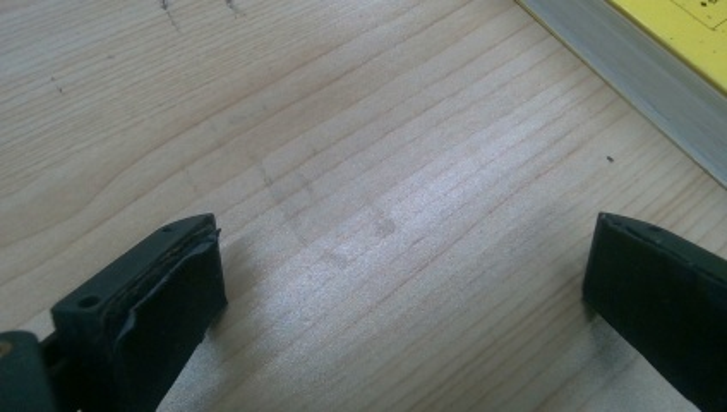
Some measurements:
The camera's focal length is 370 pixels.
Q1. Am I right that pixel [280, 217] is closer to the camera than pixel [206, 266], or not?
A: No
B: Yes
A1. A

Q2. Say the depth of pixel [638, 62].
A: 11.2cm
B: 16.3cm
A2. A

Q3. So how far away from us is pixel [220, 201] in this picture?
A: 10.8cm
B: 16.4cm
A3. A

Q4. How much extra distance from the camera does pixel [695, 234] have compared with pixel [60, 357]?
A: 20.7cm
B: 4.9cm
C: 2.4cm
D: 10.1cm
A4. B

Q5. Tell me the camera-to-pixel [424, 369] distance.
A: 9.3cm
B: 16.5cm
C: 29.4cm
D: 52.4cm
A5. A

